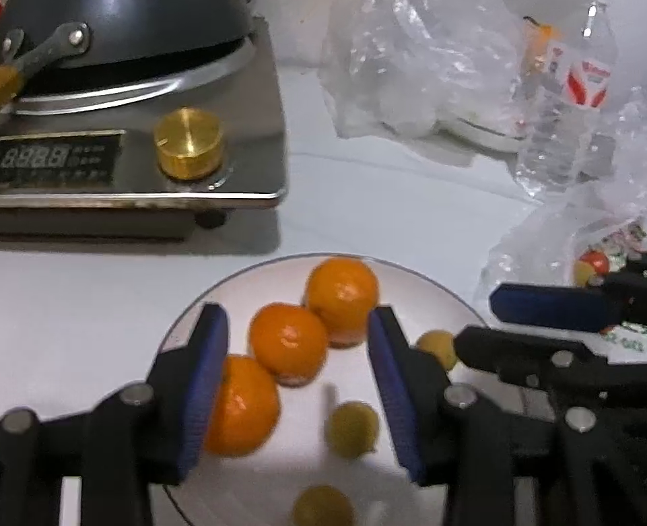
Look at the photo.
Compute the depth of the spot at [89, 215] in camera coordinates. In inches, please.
approx. 10.1 in
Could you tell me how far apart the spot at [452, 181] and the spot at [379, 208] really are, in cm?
approx. 9.9 cm
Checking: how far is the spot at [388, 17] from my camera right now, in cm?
approx. 32.6 cm
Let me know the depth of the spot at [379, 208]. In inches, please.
approx. 13.2 in
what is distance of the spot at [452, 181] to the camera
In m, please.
approx. 0.384 m
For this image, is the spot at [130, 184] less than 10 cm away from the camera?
nope
